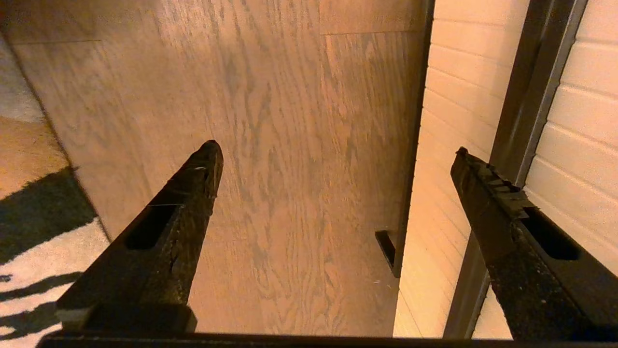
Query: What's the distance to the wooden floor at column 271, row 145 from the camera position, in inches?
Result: The camera is 17.5 inches from the wooden floor at column 271, row 145.
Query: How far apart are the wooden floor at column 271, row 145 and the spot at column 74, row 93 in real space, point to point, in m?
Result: 0.246 metres or so.
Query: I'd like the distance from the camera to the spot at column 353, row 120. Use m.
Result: Around 0.446 metres.
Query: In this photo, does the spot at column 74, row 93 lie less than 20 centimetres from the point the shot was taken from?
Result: no
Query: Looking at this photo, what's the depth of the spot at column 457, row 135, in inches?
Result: 10.7 inches or so.
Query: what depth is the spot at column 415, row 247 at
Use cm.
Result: The spot at column 415, row 247 sits about 39.3 centimetres away.
